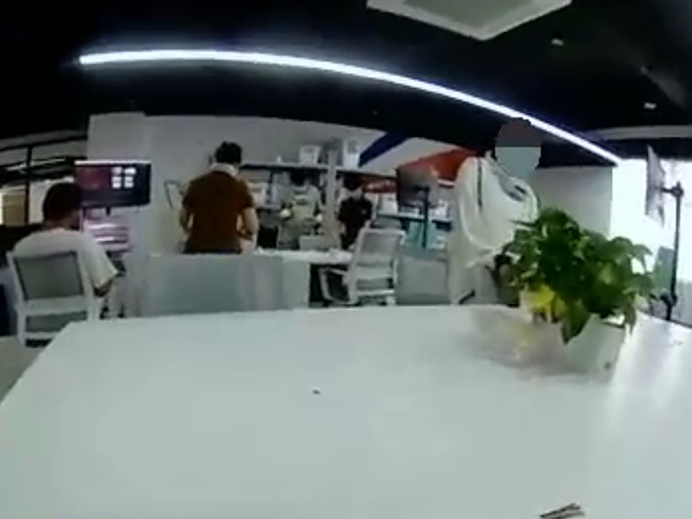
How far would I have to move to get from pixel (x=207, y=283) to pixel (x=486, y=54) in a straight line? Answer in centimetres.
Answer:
~373.2cm
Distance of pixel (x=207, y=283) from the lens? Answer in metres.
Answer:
~1.186m
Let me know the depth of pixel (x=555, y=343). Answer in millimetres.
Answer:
~793mm
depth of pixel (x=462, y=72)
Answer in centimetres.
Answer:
~421.3cm
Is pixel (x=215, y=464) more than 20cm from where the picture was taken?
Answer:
yes
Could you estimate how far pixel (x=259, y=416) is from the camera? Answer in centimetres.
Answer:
~51.6cm
